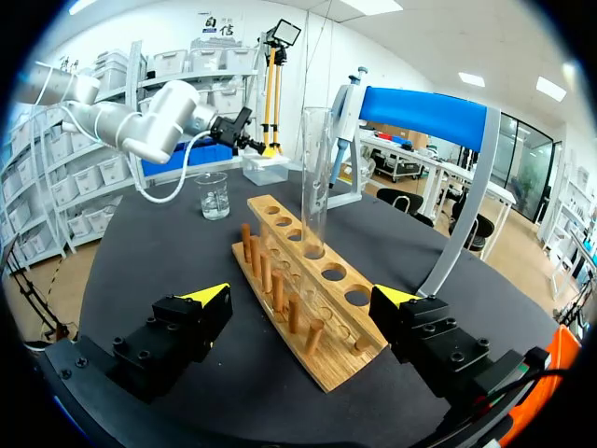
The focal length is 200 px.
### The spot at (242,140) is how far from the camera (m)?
around 0.465 m

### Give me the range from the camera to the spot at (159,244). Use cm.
around 29.1 cm

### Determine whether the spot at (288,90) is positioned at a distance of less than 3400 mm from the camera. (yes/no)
yes

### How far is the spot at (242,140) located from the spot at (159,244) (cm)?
around 32.3 cm

